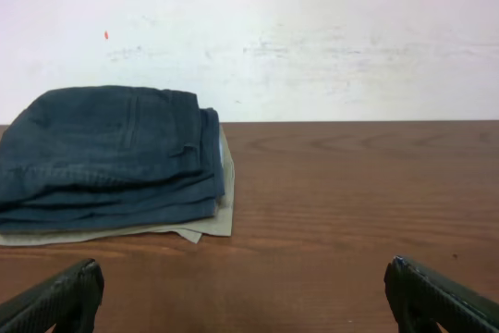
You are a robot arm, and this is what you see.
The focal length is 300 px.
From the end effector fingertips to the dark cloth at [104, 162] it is 11 in.
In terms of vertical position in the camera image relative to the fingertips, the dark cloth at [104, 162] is further up.
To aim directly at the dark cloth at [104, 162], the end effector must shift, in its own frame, down.
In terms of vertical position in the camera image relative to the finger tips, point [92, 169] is further up.
